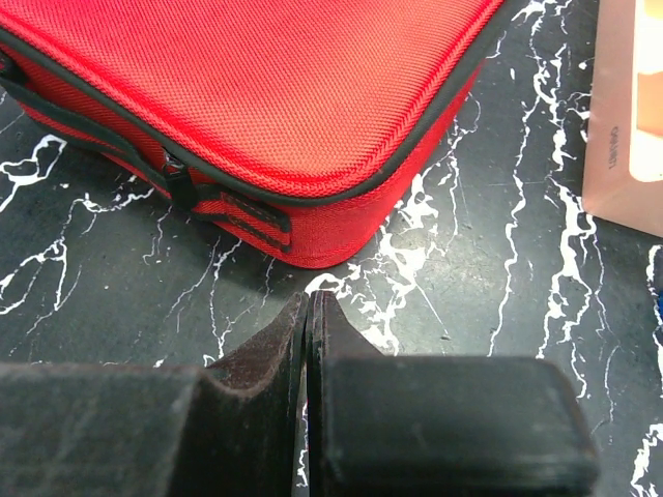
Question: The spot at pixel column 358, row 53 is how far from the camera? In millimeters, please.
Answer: 163 mm

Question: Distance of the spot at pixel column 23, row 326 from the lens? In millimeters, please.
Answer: 207 mm

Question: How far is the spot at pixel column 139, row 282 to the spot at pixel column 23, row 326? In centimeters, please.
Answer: 6.0 cm

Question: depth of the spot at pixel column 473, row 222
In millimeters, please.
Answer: 250 mm

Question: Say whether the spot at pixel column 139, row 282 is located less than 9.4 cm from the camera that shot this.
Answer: no

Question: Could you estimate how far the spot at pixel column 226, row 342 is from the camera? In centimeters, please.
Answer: 21.2 cm

